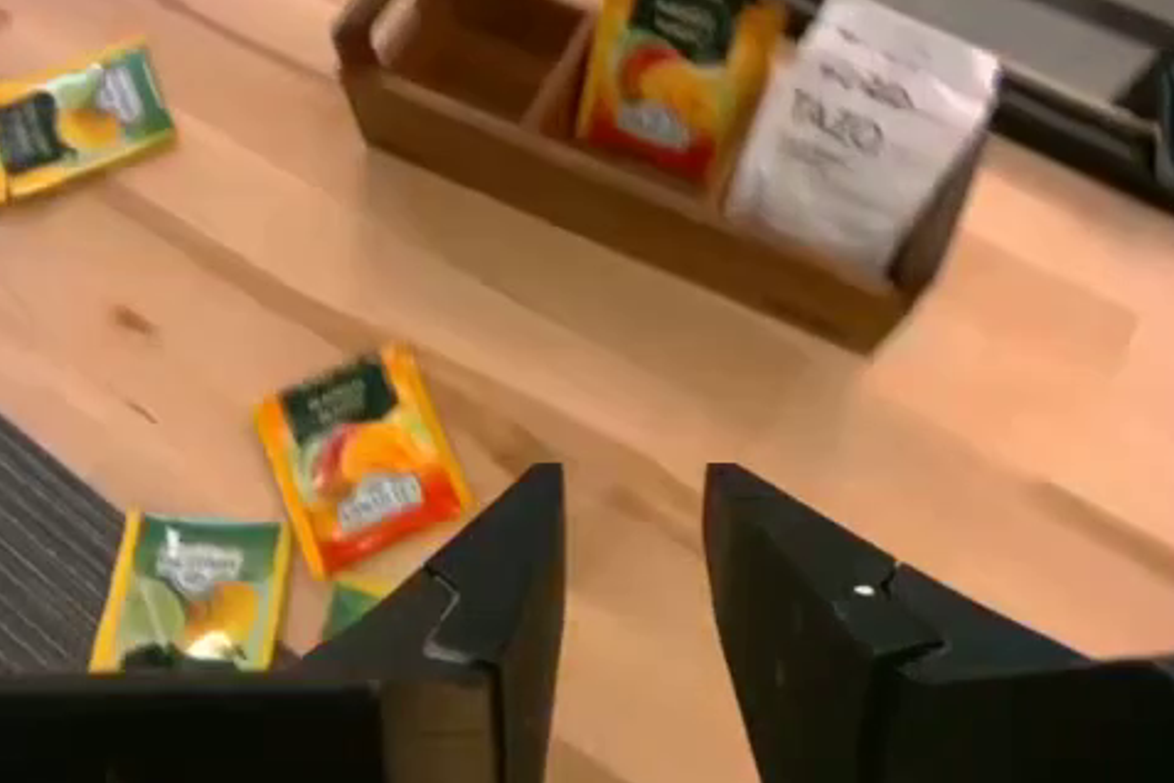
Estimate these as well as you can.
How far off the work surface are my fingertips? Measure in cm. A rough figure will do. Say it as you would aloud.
twenty centimetres
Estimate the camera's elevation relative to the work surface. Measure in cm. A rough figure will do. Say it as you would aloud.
thirty-one centimetres
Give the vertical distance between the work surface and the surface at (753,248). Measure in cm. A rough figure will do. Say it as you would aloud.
four centimetres
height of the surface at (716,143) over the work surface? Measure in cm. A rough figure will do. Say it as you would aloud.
three centimetres
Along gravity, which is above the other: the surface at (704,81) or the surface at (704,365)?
the surface at (704,81)
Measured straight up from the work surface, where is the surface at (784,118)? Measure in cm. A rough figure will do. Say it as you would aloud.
seven centimetres
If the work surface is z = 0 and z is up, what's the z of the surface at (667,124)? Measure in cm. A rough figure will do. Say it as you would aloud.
three centimetres
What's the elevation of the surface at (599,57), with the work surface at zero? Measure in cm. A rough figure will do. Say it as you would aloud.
five centimetres
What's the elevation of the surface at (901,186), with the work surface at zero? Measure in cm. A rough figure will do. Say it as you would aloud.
six centimetres
